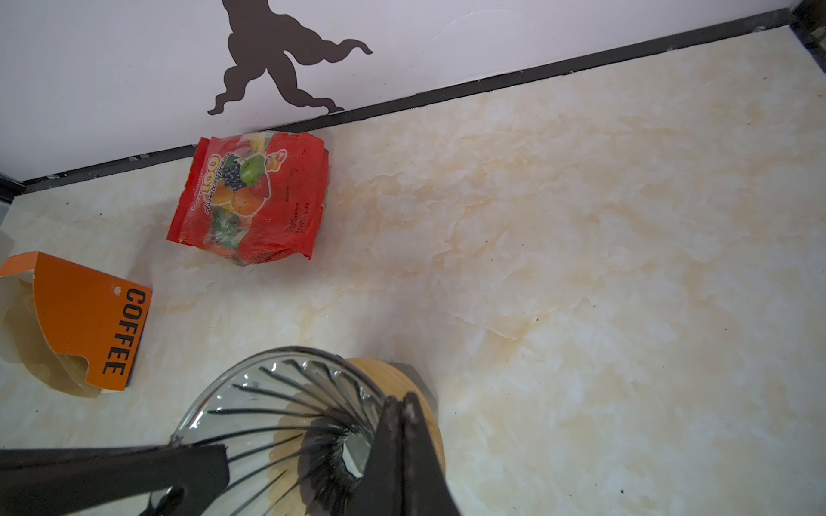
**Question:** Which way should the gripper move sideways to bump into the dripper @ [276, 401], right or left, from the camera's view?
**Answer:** Left

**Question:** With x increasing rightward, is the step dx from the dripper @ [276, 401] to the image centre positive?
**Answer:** Yes

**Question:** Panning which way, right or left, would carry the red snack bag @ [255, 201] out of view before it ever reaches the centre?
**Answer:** Right

